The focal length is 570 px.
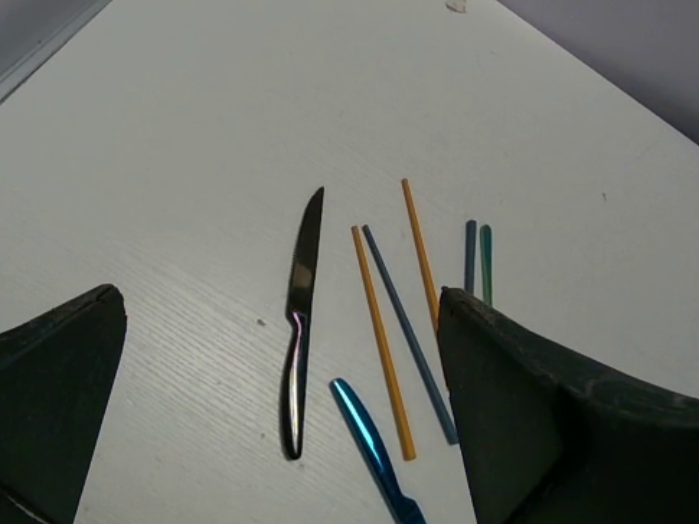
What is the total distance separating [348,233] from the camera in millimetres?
477

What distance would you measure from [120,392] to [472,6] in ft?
1.802

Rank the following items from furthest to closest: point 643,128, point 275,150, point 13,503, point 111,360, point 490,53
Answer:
point 643,128 → point 490,53 → point 275,150 → point 111,360 → point 13,503

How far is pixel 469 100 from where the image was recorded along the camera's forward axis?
0.587m

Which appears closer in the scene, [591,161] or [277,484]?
[277,484]

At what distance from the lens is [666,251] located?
0.626 m

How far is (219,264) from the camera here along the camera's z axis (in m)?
0.424

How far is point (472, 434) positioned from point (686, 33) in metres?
0.663

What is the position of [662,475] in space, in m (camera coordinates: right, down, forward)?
(0.031, 0.021, 0.060)

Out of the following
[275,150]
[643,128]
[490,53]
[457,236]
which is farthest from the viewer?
[643,128]

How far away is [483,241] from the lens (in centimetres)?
52.9

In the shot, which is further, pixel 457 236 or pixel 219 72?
pixel 457 236

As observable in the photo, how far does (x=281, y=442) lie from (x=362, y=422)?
62 millimetres

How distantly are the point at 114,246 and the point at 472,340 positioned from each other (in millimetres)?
337

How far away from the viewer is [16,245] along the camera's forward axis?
1.214 feet

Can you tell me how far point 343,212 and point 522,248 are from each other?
182 millimetres

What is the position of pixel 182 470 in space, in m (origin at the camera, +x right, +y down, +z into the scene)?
(-0.110, 0.136, 0.367)

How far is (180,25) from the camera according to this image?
18.95 inches

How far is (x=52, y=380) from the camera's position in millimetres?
104

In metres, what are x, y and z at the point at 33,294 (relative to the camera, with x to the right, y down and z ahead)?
(-0.213, 0.022, 0.364)

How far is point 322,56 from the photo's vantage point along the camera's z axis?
53.1 centimetres

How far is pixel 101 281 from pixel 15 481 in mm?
318

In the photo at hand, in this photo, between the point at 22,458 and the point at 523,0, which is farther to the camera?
the point at 523,0
